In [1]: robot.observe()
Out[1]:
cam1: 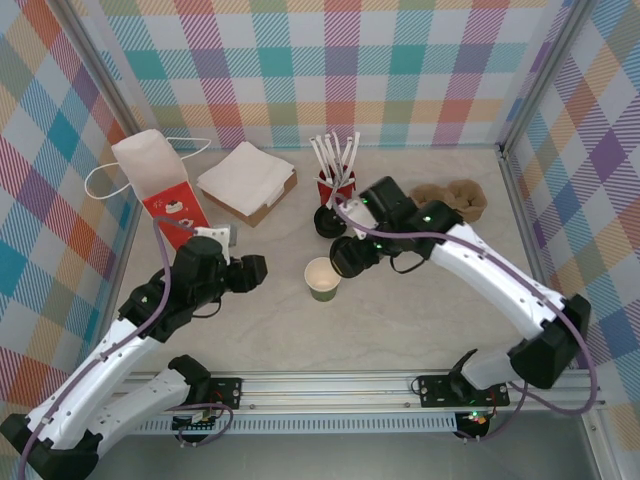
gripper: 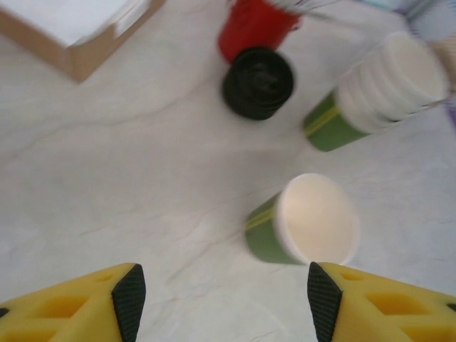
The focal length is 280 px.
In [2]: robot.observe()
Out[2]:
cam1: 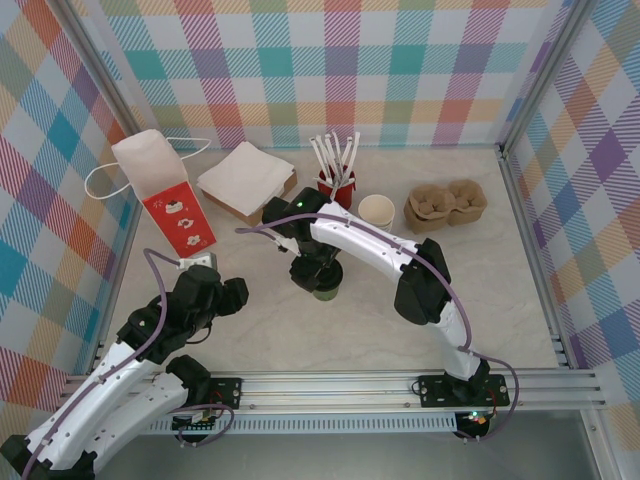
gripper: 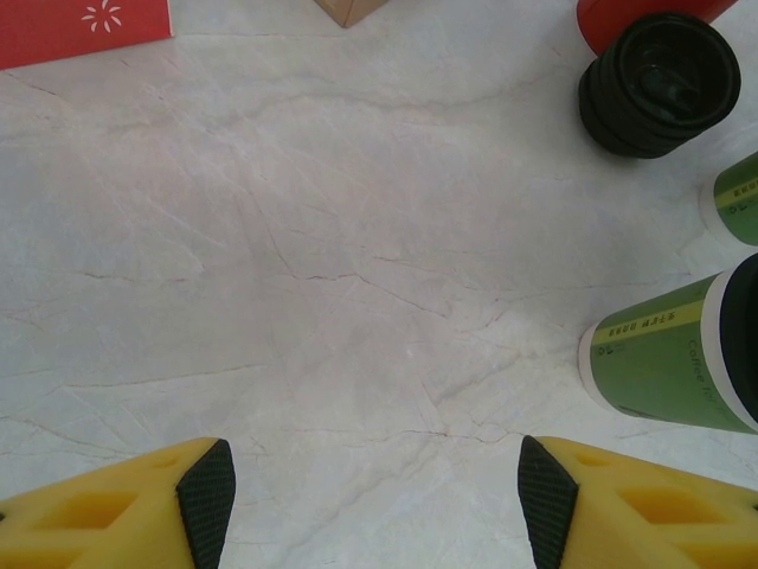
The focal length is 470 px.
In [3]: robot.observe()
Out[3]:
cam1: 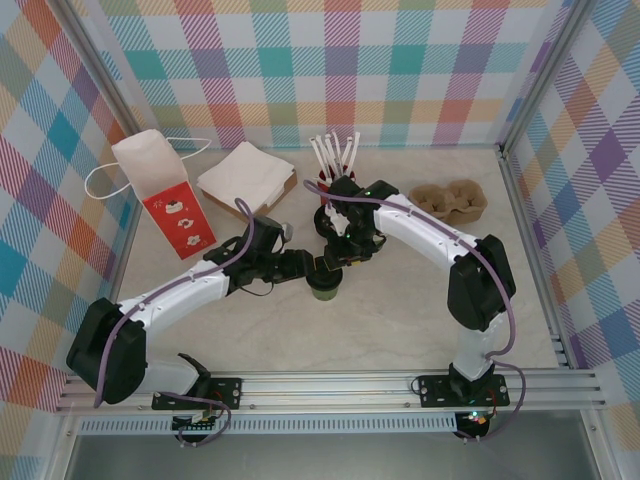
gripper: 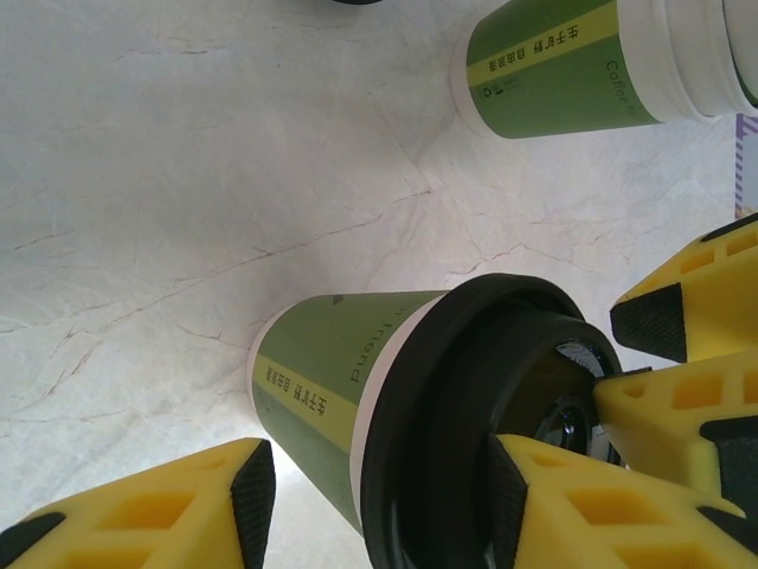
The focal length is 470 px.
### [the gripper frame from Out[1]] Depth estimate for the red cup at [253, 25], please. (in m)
0.363m.

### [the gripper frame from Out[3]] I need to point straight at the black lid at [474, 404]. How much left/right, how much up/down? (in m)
Slide 0.019m right and 0.011m up.

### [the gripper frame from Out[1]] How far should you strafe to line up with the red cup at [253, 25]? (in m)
Looks like 0.038m right.

